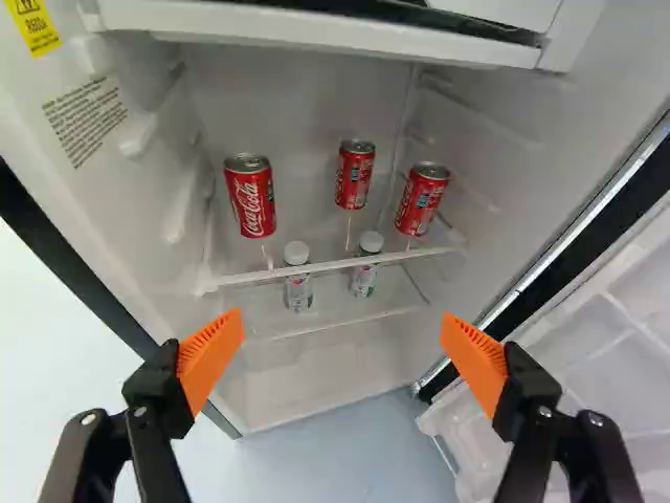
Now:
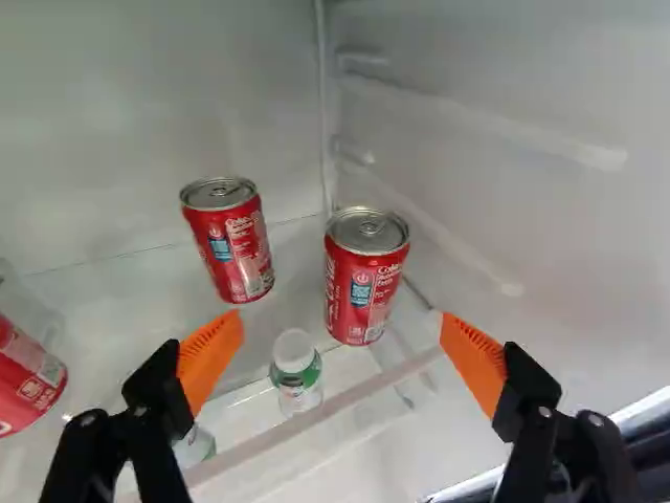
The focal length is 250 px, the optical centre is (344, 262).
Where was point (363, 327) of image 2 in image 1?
[418, 222]
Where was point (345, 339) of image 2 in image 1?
[407, 230]
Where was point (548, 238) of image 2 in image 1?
[511, 180]
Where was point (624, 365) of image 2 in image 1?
[532, 233]
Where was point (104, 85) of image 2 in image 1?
[298, 81]
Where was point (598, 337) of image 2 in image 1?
[524, 224]
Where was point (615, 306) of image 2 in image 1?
[531, 207]
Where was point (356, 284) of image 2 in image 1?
[422, 194]
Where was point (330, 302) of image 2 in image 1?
[404, 206]
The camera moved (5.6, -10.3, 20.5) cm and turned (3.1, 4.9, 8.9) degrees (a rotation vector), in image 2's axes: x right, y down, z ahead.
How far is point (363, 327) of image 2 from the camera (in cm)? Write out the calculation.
Same point in image 1: (418, 222)
Lens distortion: small
Without the rotation = (418, 222) rotated by (-3.1, -4.9, -8.9) degrees = (389, 227)
Disparity in y = 227 - 327 = -100 px
Pixels from centre = 227 - 262 = -35 px
Depth = (focal length * move down - pixels from centre * move ahead) / disparity = (250 * (-10.3) - (-35) * 20.5) / (-100) = (-2575 - (-717.5)) / (-100) = -1857.5 / (-100) = 18.6 cm
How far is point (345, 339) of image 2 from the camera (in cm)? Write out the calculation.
Same point in image 1: (407, 230)
Lens distortion: small
Without the rotation = (407, 230) rotated by (-3.1, -4.9, -8.9) degrees = (380, 237)
Disparity in y = 237 - 339 = -102 px
Pixels from centre = 237 - 262 = -25 px
Depth = (focal length * move down - pixels from centre * move ahead) / disparity = (250 * (-10.3) - (-25) * 20.5) / (-102) = (-2575 - (-512.5)) / (-102) = -2062.5 / (-102) = 20.2 cm
